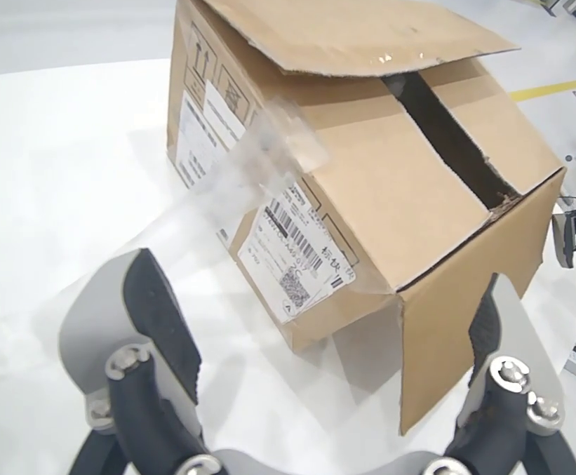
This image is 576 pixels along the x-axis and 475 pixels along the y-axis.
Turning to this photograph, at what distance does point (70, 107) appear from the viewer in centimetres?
34.5

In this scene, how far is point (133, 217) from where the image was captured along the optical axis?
1.035ft

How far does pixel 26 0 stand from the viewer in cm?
119.0

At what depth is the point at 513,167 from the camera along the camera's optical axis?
276mm

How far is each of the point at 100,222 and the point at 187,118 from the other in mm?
118

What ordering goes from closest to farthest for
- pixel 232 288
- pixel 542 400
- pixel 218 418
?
pixel 542 400 < pixel 218 418 < pixel 232 288

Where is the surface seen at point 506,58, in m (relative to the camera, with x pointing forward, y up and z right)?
(2.739, 1.557, 1.874)

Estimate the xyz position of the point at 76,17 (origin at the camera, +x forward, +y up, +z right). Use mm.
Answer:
(1230, 760, -733)

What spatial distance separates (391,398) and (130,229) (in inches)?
11.48

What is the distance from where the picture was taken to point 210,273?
31.4cm

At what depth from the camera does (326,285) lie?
212 mm

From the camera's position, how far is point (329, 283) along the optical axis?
20.9 centimetres

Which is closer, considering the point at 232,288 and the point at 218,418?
the point at 218,418

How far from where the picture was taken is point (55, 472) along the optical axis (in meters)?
0.212

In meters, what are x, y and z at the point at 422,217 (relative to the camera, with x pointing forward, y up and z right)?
(0.197, 0.013, 0.081)

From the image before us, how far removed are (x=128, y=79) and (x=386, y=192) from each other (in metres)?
0.331

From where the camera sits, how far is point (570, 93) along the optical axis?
2989 millimetres

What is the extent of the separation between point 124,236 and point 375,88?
239 mm

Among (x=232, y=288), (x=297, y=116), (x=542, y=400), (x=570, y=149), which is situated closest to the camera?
(x=542, y=400)

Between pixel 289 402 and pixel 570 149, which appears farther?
pixel 570 149

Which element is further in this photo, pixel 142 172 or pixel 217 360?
pixel 142 172

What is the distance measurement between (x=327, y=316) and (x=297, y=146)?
0.113m

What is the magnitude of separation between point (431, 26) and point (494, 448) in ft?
1.106
